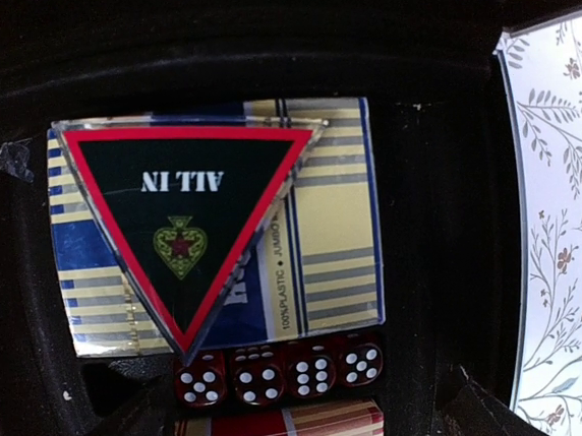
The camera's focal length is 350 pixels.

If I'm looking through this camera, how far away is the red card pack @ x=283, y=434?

about 0.092 meters

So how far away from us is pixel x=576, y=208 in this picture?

about 0.144 meters

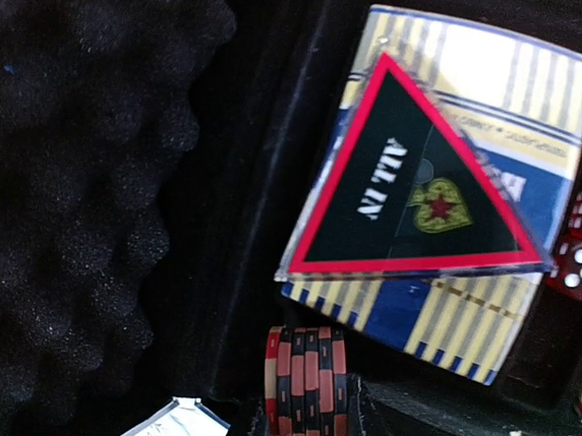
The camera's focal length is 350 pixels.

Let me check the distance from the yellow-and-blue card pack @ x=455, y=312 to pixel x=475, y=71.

about 0.061 meters

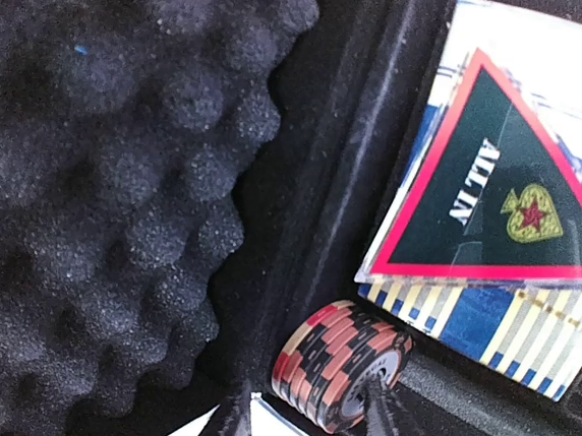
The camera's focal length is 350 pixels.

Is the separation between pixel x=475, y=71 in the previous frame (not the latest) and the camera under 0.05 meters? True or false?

false

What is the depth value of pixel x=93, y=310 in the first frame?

about 0.081 meters

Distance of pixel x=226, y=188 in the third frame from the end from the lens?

about 0.076 meters

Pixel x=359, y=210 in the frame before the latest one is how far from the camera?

about 0.083 meters

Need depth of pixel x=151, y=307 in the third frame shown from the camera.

about 0.087 meters

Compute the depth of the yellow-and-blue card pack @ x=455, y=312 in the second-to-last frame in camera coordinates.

about 0.077 meters

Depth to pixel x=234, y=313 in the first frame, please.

about 0.088 meters

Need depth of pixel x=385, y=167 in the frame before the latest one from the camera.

about 0.080 meters

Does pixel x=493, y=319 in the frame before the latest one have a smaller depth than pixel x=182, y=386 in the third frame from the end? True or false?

true

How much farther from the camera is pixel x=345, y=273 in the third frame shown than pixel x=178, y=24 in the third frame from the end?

0.024 meters

